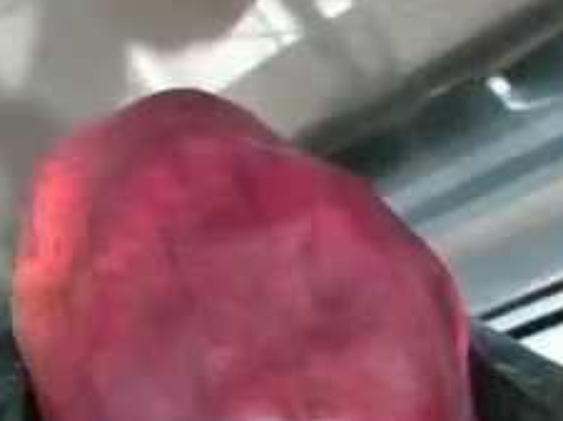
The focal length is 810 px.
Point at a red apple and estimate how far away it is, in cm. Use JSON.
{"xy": [240, 389], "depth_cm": 7.9}
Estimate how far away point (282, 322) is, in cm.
8.3
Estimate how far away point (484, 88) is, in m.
0.175
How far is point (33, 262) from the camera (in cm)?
9.5
